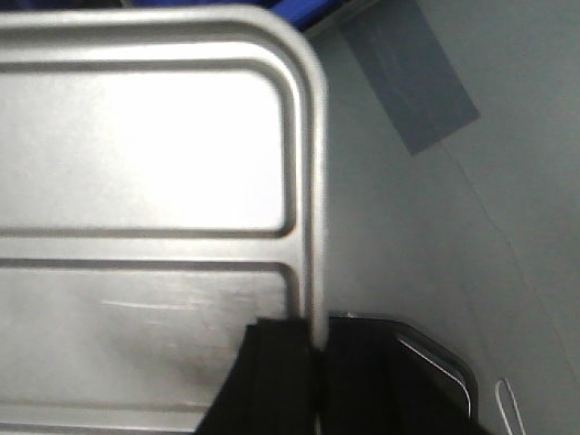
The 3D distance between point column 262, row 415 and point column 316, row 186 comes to 2.1 inches.
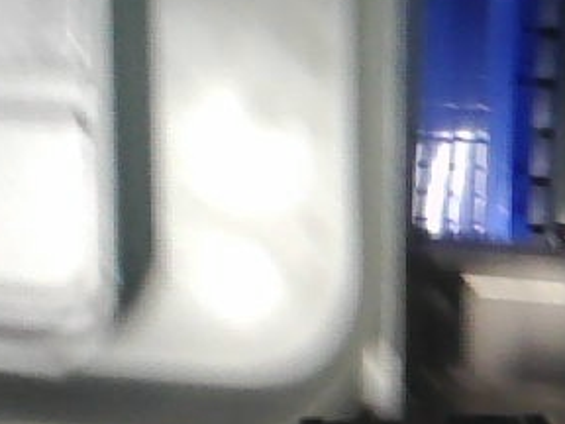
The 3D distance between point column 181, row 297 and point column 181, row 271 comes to 0.2 inches.
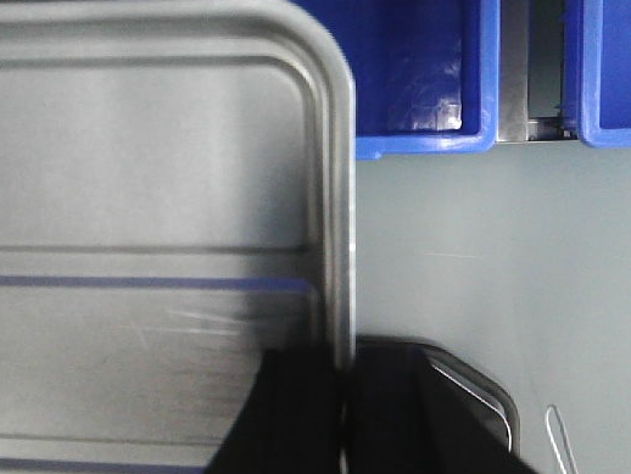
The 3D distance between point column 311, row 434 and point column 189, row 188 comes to 2.3 inches.
